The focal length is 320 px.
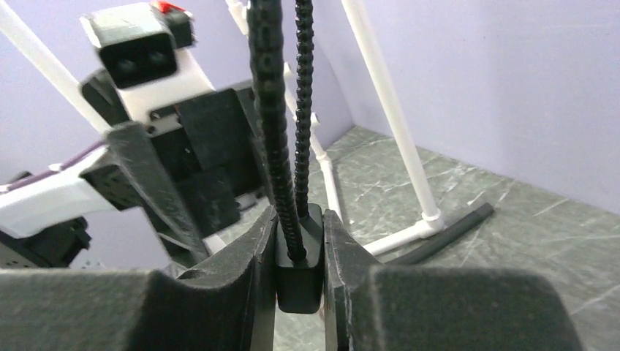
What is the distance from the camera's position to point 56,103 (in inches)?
26.06

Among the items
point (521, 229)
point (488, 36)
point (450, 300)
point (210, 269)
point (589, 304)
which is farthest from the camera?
point (521, 229)

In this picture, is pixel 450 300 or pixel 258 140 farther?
pixel 258 140

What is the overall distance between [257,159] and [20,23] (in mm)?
386

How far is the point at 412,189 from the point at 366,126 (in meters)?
0.347

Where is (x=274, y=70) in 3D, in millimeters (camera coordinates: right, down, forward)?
(-8, -20, 62)

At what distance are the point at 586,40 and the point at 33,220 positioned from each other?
0.701 m

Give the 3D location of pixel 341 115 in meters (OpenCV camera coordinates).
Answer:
(0.086, -0.190, 1.040)

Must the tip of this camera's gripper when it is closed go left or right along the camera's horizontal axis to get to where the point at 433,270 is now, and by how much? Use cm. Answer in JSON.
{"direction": "right", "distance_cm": 1.9}

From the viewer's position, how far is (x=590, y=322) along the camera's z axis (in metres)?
0.405

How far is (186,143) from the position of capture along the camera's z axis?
8.75 inches

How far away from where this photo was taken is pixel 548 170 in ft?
1.793

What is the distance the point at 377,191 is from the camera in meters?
0.768

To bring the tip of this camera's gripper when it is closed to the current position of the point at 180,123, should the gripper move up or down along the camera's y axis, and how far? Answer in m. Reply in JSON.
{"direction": "up", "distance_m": 0.053}

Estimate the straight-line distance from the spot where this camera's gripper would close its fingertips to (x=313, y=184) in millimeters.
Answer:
763

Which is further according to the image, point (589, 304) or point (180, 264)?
point (589, 304)

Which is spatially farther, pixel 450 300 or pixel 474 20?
pixel 474 20

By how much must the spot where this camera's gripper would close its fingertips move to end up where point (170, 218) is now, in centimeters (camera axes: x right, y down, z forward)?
(-8.2, 0.8, 4.2)

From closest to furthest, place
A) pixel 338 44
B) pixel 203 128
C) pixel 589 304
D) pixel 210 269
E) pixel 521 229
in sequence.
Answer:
pixel 210 269 → pixel 203 128 → pixel 589 304 → pixel 521 229 → pixel 338 44

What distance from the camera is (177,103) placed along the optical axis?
0.215 meters

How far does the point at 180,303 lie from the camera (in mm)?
44

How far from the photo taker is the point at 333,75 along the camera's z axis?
38.51 inches

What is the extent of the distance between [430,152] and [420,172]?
0.288 meters

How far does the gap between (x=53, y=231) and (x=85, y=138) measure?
0.356 metres

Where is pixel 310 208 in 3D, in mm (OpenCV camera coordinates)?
(-2, 14, 126)

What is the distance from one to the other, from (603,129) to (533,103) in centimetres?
9.5

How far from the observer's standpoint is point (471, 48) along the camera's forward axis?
0.525m
